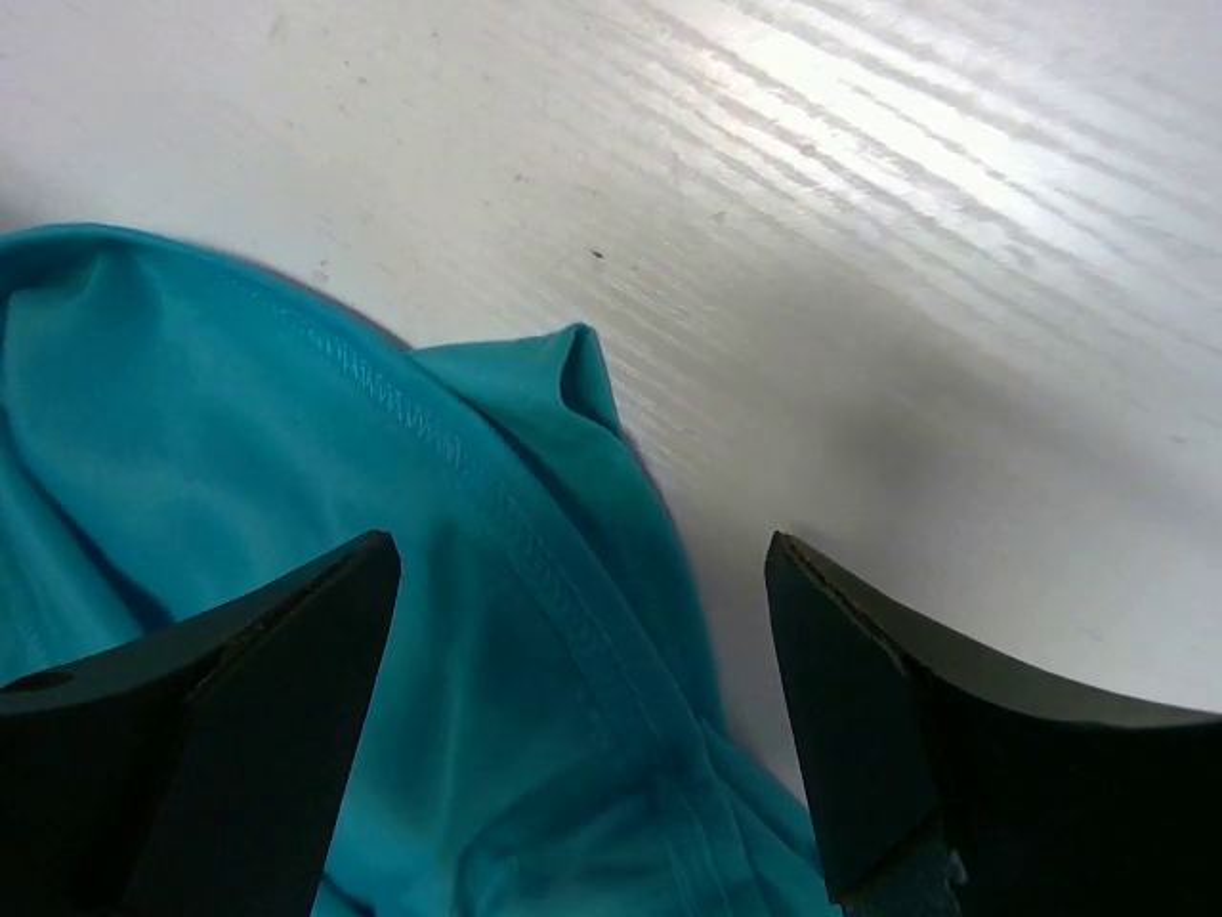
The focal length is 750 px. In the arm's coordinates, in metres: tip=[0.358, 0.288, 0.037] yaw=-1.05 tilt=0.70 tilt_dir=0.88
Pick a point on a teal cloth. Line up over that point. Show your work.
Teal cloth: at (287, 440)
Going straight down, the gripper lands at: (597, 535)
Error right in the image ~ -0.073 m
Error up in the image ~ 0.017 m
Image right, in the arm's axes = (cos(yaw), sin(yaw)) = (cos(-1.05), sin(-1.05)) = (0.498, -0.867)
Image up, in the arm's axes = (-sin(yaw), cos(yaw)) = (0.867, 0.498)
Move = error right * image right + error up * image up = -0.073 * (0.498, -0.867) + 0.017 * (0.867, 0.498) = (-0.022, 0.072) m
Target = tip + move = (0.358, 0.288) + (-0.022, 0.072) = (0.336, 0.360) m
Distance to move = sqrt((-0.022)**2 + 0.072**2) = 0.075 m
Lined up already (within 0.02 m)? 0.075 >= 0.02, so no
